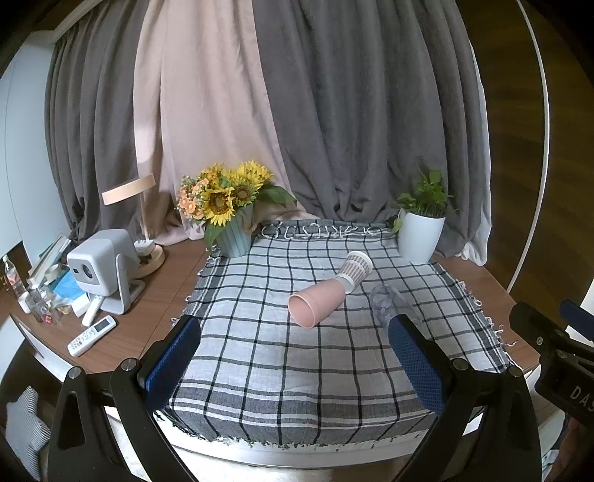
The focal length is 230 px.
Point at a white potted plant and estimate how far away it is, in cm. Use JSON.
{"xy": [421, 216], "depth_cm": 52.7}
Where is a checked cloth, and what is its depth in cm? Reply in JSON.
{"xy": [264, 379], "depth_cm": 33.1}
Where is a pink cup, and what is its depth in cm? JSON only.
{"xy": [310, 305], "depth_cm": 39.5}
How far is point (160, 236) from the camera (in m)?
0.780
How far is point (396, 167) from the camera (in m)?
0.667
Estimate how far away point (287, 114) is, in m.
0.598
